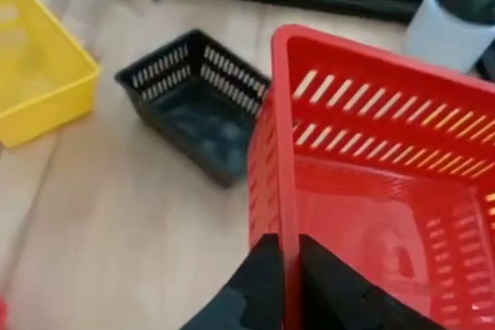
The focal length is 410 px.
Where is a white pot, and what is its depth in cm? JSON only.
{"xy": [446, 41], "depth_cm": 48.2}
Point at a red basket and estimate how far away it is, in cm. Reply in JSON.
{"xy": [449, 179], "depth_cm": 20.8}
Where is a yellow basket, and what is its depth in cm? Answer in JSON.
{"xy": [19, 71], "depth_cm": 42.3}
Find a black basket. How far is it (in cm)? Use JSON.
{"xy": [194, 86], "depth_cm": 44.7}
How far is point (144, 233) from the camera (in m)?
0.349
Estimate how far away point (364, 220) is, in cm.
18.6
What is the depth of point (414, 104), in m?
0.163
